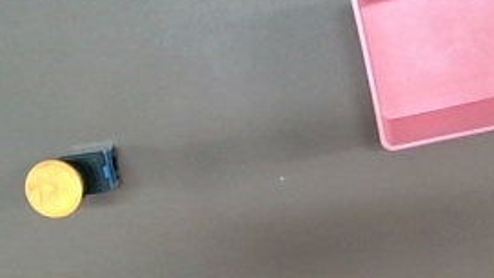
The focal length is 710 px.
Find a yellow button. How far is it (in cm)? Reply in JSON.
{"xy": [53, 186], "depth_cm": 45.8}
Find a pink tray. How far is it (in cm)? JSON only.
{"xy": [473, 46], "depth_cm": 52.3}
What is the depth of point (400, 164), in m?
0.539
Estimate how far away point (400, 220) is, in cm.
54.6
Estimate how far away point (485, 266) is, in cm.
55.3
